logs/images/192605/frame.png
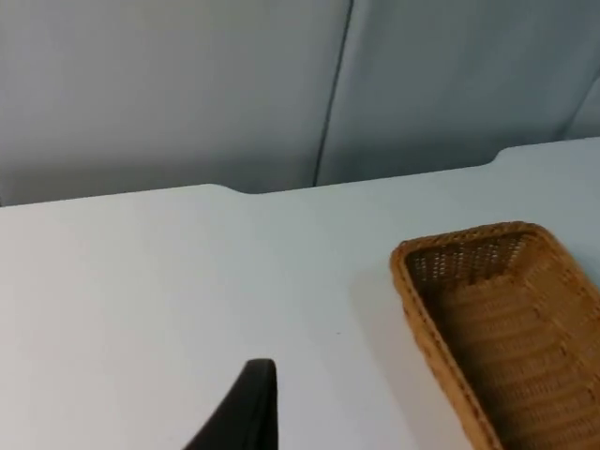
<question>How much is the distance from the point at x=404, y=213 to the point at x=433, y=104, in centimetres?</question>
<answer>15.8 cm</answer>
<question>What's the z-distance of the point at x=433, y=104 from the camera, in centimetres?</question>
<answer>76.0 cm</answer>
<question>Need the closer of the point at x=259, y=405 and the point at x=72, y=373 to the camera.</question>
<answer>the point at x=259, y=405</answer>
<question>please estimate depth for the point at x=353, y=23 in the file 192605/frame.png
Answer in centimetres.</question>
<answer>63.5 cm</answer>
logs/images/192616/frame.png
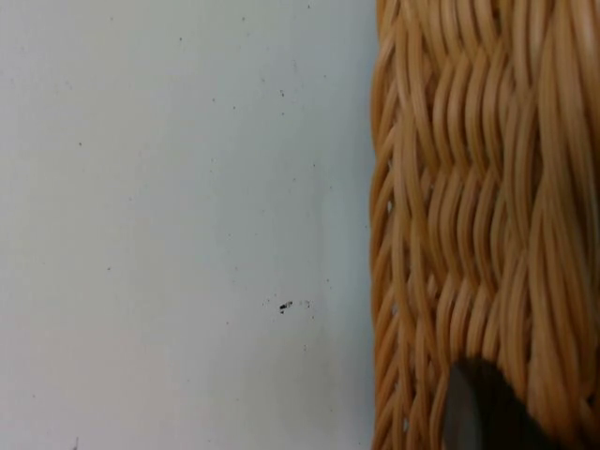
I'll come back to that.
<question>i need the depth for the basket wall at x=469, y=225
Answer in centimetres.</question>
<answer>12.8 cm</answer>
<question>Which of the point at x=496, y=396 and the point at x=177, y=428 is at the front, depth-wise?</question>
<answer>the point at x=496, y=396</answer>
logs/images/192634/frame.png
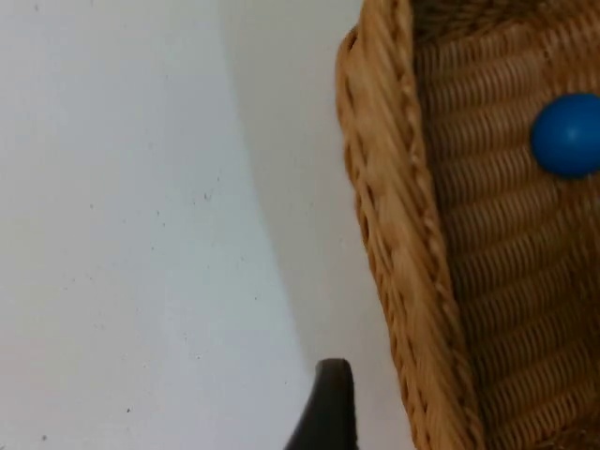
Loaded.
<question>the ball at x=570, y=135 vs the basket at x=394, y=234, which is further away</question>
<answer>the ball</answer>
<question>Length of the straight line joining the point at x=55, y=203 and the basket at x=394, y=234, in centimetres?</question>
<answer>13.5 cm</answer>
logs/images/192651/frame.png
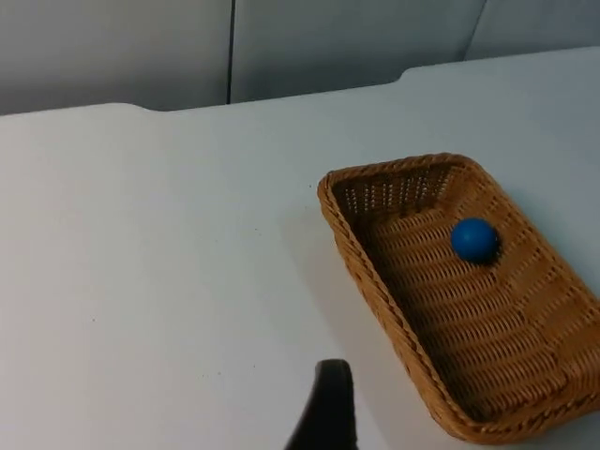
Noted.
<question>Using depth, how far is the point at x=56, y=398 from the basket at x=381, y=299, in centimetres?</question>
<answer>27.3 cm</answer>
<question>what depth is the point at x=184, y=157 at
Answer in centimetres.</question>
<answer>66.6 cm</answer>
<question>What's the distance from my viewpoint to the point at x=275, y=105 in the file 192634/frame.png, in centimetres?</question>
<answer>27.0 cm</answer>
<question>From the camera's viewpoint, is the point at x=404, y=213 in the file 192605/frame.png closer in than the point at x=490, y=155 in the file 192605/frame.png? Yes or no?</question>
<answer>yes</answer>
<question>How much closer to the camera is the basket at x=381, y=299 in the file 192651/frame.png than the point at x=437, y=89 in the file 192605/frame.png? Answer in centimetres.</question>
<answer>25.1 cm</answer>
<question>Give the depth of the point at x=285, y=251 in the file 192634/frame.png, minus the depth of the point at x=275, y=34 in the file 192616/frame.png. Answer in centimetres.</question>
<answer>4.1 cm</answer>
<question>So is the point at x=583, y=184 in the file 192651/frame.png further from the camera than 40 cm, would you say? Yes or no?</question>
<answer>yes</answer>
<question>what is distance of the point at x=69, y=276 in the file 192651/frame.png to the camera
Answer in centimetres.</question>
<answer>53.3 cm</answer>
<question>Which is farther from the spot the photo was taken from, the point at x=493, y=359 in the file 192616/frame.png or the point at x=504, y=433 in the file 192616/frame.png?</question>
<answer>the point at x=493, y=359 in the file 192616/frame.png</answer>
